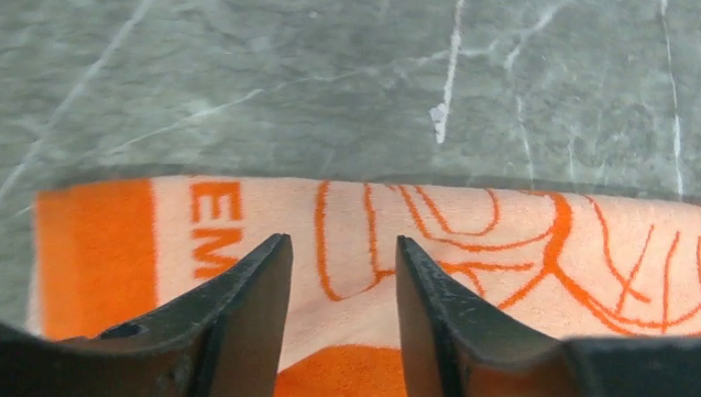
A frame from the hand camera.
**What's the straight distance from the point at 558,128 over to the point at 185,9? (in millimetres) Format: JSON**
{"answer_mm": 258}

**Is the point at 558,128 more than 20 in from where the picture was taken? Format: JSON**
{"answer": false}

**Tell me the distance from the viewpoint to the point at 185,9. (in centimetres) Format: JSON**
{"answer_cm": 28.7}

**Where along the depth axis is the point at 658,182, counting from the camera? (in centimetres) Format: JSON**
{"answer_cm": 34.0}

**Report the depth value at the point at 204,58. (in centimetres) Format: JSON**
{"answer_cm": 28.6}

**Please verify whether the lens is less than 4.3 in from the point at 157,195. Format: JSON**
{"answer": false}

